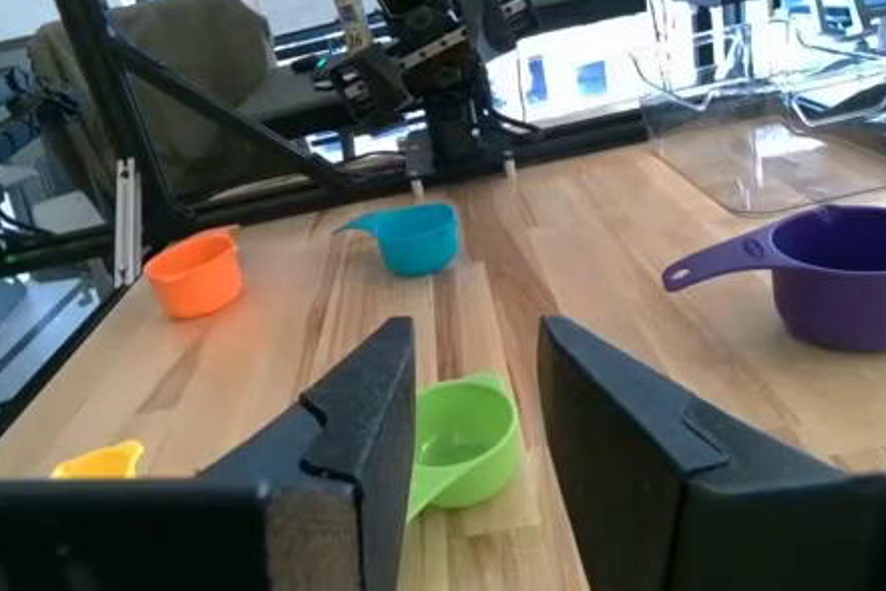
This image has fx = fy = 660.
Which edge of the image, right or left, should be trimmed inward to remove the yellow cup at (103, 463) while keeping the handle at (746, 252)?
left

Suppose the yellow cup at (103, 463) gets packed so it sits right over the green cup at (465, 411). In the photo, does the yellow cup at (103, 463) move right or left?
right

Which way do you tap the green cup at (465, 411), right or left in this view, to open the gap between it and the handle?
left

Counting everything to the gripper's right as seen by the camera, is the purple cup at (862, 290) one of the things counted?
yes

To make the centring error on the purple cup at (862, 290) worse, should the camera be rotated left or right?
left

